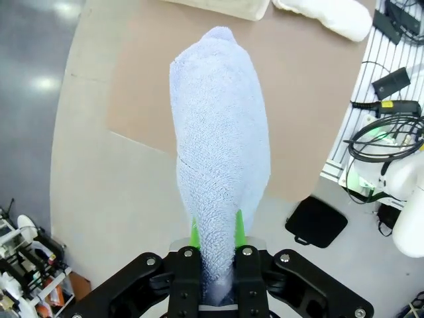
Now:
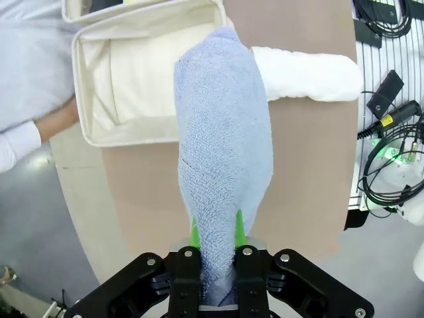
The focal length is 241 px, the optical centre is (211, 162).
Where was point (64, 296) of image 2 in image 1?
[11, 206]
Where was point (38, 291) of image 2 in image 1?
out of view
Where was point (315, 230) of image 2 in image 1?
[292, 159]
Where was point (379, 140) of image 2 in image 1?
[375, 119]
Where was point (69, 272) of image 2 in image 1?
[27, 182]
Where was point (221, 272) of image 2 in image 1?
moved
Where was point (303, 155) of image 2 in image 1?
[303, 73]
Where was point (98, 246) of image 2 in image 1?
[67, 162]
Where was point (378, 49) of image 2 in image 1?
[395, 45]
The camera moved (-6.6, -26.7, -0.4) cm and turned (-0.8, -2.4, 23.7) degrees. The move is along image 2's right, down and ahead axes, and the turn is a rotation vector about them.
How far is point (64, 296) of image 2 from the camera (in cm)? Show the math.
Match in image 1: (11, 206)
Lens distortion: too large to triangulate
Depth ≈ 221.8 cm
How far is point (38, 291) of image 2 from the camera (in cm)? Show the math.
Match in image 1: out of view, so can't triangulate
Depth ≈ 233.0 cm
